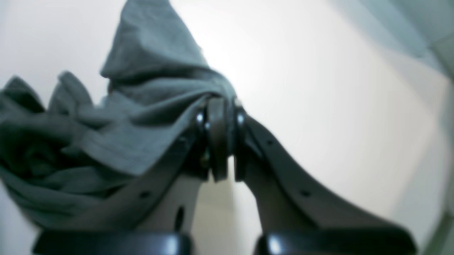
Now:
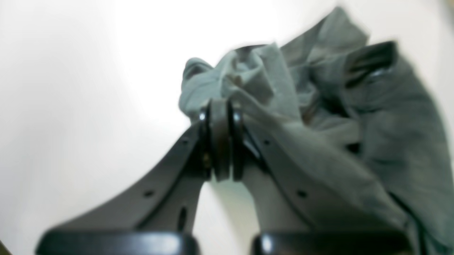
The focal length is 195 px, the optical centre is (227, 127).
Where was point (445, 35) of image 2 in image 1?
[438, 140]
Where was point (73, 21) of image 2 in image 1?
[89, 74]
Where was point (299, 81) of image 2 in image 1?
hidden
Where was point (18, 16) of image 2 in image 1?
[35, 59]
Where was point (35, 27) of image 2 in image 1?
[50, 74]
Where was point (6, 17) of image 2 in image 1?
[23, 57]
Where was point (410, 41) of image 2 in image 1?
[404, 142]
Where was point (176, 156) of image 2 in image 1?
on the gripper
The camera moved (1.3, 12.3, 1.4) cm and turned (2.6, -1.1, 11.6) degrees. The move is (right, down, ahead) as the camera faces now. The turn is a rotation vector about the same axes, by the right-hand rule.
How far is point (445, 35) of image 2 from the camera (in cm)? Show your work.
In image 1: (438, 140)
Lens distortion: too large to triangulate
Estimated depth ≈ 33.5 cm
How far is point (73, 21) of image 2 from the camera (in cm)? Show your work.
In image 1: (89, 74)
Lens distortion: small
Corrected for the turn = (89, 74) rotated by (-2.6, 1.1, -11.6) degrees = (89, 112)
Parallax in y = 112 − 21 = 91 px
Pixels from centre = 112 − 127 = -15 px
Depth = (focal length × move down − pixels from centre × move ahead) ÷ parallax = (195 × 12.3 − (-15) × 1.4) ÷ 91 = (2398.5 − (-21)) ÷ 91 = 2419.5 ÷ 91 = 26.6 cm
